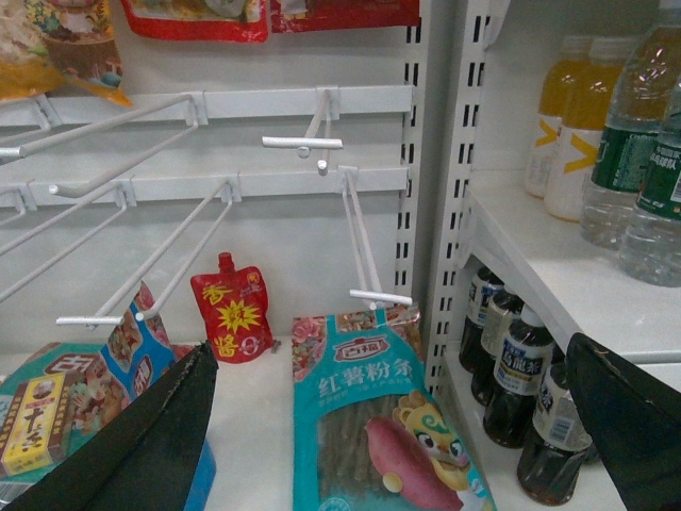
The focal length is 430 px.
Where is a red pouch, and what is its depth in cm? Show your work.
Pixel: (230, 297)
Opposite edges: (203, 317), (267, 296)
Size in the image = sqrt((267 - 203)^2 + (317 - 296)^2) = 67 px
Actual size ≈ 9.3 cm
Depth = focal length * actual size / size in the image = 430 * 9.3 / 67 = 59.7 cm
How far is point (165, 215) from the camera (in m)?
0.57
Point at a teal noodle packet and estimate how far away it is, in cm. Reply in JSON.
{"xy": [377, 447], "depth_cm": 45.1}
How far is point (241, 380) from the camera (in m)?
0.61
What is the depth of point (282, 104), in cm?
49.1
